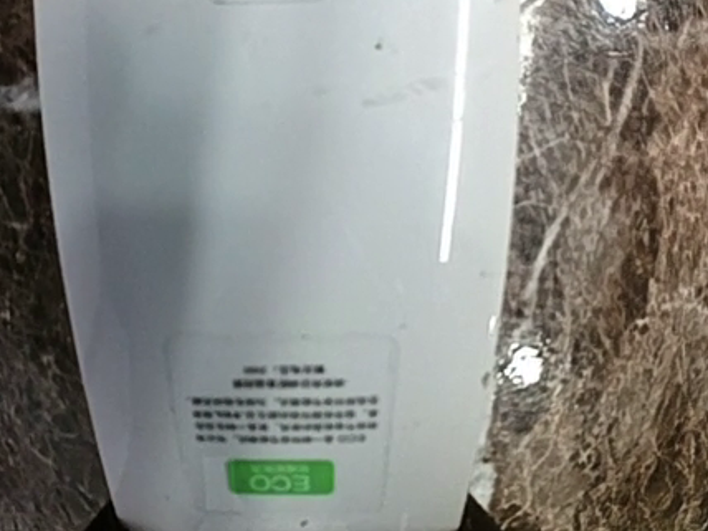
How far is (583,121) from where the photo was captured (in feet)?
0.256

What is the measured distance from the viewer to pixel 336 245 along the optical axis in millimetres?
62

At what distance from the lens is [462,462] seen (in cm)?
7.5

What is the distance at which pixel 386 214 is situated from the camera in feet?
0.200

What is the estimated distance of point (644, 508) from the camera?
0.357 ft

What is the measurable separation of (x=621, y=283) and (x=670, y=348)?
0.065 ft

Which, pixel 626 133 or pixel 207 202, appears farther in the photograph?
pixel 626 133

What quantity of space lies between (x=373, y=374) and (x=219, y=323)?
1.9cm

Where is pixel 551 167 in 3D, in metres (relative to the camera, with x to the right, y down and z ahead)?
(0.030, -0.014, 0.080)

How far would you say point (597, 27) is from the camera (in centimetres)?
7.3

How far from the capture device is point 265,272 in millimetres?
62

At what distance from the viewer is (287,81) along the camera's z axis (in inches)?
2.16

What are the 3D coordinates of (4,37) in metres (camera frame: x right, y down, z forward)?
(-0.050, -0.033, 0.066)

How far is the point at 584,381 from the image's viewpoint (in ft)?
0.308

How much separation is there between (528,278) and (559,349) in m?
0.015

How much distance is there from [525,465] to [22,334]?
0.092 m

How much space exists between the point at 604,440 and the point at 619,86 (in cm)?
6.4

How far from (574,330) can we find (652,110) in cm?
3.7

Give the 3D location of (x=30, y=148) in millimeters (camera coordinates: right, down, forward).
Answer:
(-47, -17, 72)

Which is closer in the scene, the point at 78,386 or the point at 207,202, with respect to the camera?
the point at 207,202
